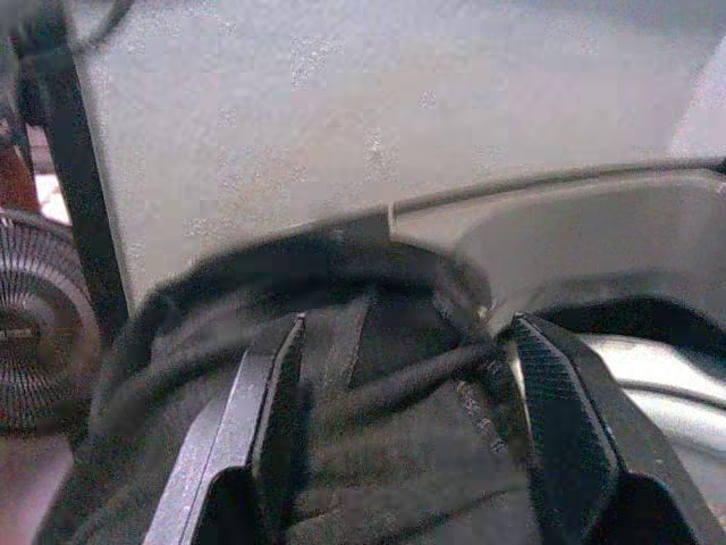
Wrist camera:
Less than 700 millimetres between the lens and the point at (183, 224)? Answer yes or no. Yes.
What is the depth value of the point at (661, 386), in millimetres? 338 millimetres.
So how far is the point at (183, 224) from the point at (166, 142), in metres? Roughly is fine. 0.07 metres.
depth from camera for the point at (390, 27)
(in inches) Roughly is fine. 14 inches.
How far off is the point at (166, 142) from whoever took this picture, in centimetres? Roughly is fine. 35 centimetres.
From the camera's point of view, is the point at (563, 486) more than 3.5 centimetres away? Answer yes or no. Yes.
